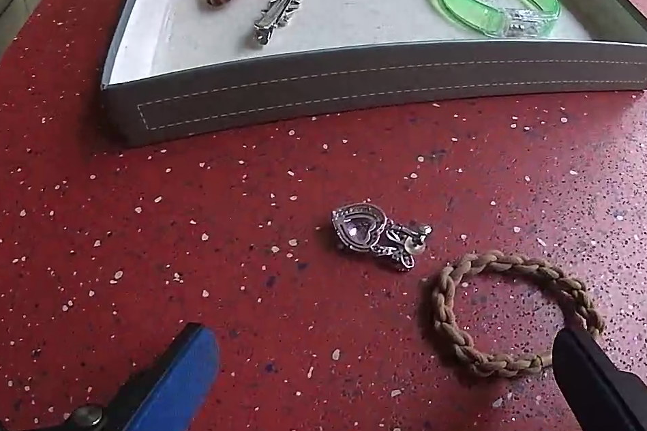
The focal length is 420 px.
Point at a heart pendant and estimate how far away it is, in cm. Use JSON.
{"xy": [373, 233], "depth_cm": 14.4}
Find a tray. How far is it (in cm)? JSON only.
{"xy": [380, 98], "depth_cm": 17.7}
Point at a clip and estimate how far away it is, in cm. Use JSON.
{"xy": [277, 16], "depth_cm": 19.8}
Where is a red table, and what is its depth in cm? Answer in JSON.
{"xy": [106, 260], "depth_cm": 13.4}
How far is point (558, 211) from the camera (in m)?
0.164
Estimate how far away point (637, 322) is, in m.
0.140
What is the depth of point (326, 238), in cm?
14.7
